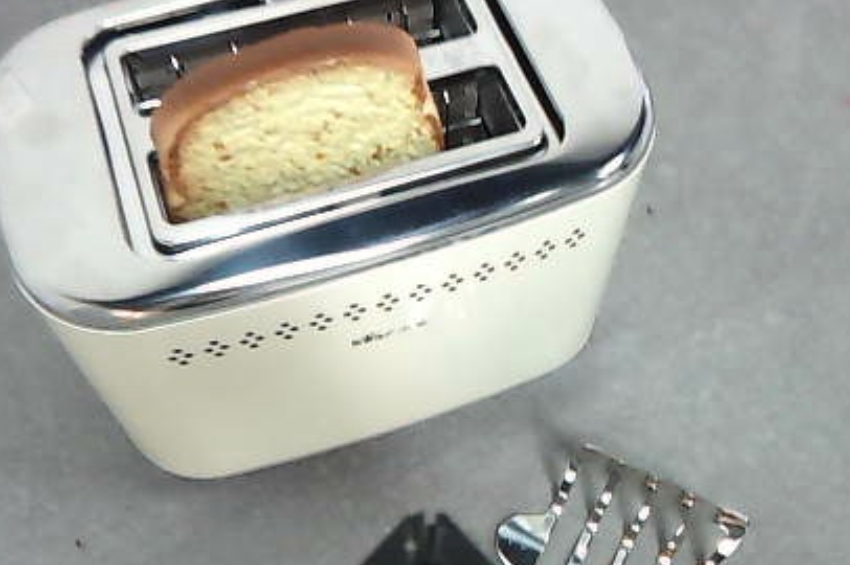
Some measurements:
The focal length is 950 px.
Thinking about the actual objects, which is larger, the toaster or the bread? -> toaster
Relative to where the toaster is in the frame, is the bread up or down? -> up
